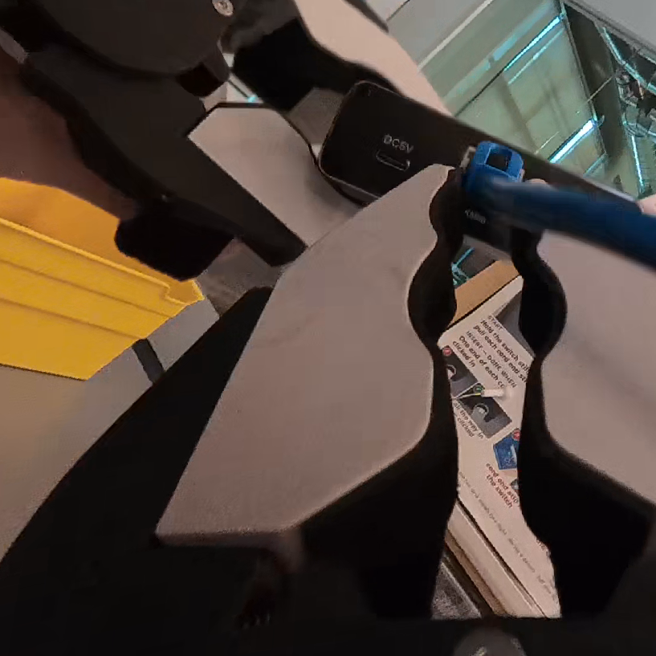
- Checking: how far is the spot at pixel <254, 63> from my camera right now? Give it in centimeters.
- 20.8 centimeters
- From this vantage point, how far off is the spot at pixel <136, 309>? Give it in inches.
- 20.1 inches
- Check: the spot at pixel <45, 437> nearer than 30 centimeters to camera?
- No
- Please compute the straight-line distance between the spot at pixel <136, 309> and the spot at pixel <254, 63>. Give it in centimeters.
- 32.6 centimeters
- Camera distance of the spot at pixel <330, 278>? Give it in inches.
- 4.0 inches
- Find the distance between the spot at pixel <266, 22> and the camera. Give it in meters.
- 0.192 meters
